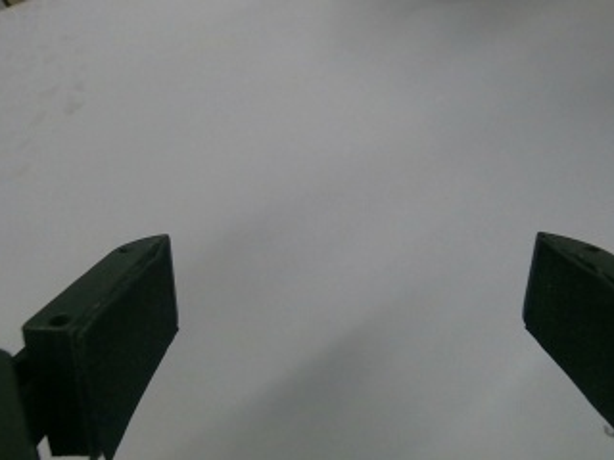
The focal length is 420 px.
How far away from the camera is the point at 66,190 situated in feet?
0.710

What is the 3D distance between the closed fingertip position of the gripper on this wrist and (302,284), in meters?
0.058

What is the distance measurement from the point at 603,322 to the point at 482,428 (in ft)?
0.248

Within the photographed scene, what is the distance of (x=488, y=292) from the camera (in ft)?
0.516

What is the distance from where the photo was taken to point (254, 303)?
166mm

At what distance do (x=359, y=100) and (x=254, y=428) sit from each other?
0.562 ft

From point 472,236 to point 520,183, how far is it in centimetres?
3.8

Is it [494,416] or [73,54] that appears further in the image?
[73,54]

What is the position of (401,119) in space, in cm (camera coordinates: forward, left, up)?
(21.6, -4.9, 5.7)

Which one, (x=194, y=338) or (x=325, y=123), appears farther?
(x=325, y=123)

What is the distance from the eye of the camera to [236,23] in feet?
0.958

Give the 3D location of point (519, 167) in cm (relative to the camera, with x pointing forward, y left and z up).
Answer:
(19.0, -9.7, 2.8)

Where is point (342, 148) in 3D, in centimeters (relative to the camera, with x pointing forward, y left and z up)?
(21.0, -1.8, 4.1)

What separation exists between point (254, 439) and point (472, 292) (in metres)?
0.095

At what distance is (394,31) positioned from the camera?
0.263 metres

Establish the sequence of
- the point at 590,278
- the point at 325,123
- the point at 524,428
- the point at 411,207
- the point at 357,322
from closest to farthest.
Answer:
the point at 590,278 → the point at 524,428 → the point at 357,322 → the point at 411,207 → the point at 325,123

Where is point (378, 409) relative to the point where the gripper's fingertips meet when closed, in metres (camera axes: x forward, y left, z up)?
(0.025, -0.015, -0.052)

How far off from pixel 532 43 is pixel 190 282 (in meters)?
0.231

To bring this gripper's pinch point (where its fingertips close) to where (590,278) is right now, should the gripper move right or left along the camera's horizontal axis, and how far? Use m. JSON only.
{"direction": "right", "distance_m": 0.042}

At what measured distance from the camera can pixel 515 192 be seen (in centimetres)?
18.2

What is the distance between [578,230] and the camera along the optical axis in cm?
16.7

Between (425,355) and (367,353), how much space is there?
0.066ft

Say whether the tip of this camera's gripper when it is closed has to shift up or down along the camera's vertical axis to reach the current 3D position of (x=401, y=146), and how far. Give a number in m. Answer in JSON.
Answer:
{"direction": "up", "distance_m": 0.049}

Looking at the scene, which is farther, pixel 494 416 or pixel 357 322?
pixel 357 322

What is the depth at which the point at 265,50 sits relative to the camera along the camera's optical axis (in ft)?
0.880

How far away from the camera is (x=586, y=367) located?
0.078 metres

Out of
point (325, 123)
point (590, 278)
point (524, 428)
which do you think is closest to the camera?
point (590, 278)
